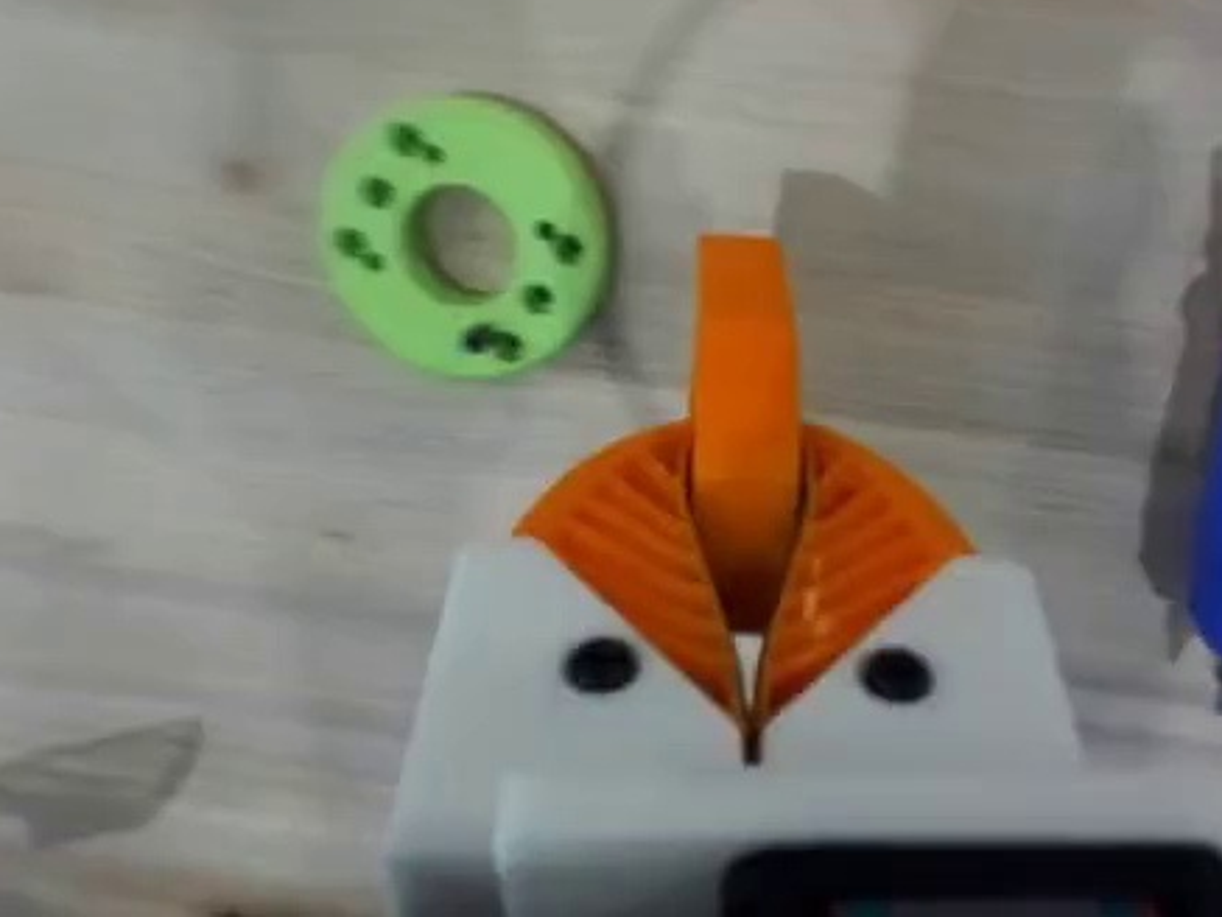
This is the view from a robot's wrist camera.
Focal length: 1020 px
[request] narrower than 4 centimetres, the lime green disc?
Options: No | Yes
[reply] No
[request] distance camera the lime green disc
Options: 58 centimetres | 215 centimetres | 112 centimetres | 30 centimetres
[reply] 30 centimetres
